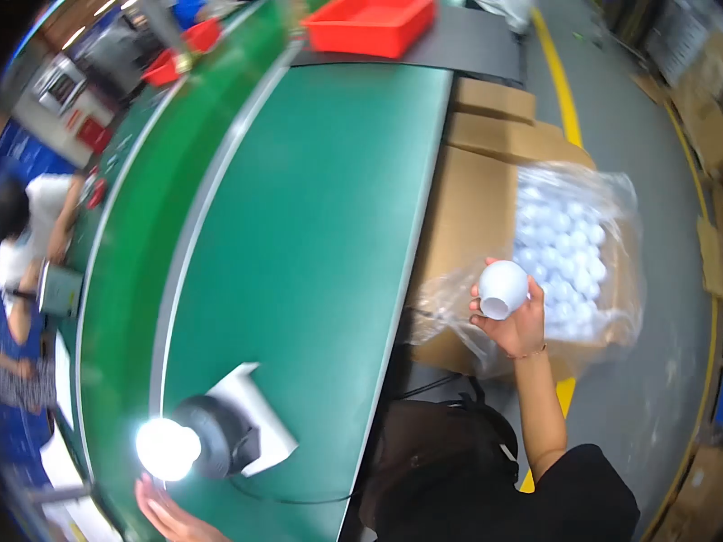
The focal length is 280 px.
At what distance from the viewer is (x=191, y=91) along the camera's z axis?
61.8 cm

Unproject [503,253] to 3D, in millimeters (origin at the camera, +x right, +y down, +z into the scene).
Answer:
(349, -43, 625)

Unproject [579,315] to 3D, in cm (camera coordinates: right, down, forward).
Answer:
(59.2, 12.4, 58.1)

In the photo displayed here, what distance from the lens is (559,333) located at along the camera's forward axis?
0.572 metres

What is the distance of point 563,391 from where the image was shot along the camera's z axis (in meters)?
0.779

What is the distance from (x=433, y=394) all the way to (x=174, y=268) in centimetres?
81.2

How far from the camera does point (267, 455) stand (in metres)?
0.274

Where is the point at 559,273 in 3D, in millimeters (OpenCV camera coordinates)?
(553, 7, 640)

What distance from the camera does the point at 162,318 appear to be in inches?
14.99

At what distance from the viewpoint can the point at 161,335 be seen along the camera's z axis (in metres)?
0.374

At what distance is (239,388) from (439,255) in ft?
1.673

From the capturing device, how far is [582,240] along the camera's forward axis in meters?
0.633

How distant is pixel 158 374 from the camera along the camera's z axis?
0.359 metres

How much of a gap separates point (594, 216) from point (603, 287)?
0.225 metres

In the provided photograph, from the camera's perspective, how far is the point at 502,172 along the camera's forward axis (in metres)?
0.682
